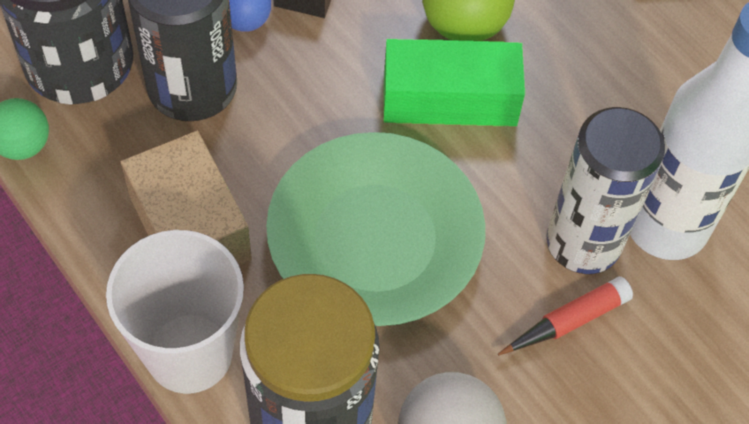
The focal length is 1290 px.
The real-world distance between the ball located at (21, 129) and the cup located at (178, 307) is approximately 6.6 inches.
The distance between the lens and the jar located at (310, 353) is 27.3 inches.
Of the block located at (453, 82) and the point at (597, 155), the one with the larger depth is the block located at (453, 82).
